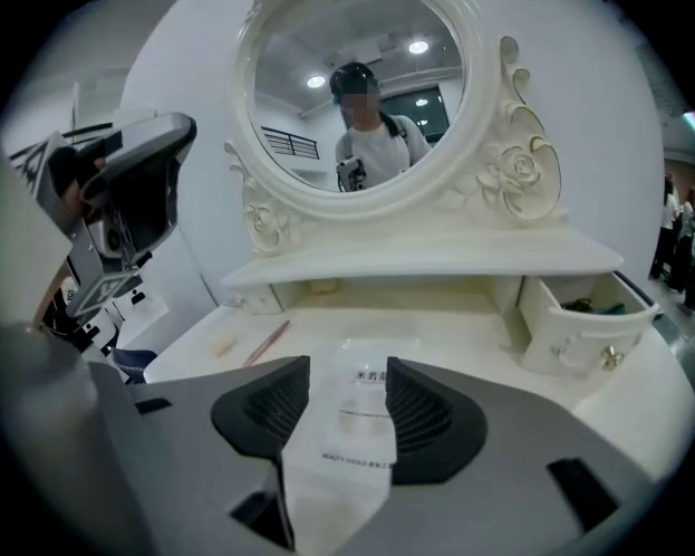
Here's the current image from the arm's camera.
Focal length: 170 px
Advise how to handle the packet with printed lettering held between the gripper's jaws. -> Grip it gently but securely so the thin packet doesn't crumple or slip out.
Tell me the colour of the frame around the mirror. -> The mirror's frame is creamy white.
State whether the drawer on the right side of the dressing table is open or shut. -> Open, with items inside
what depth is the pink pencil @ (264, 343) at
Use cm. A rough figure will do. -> 25 cm
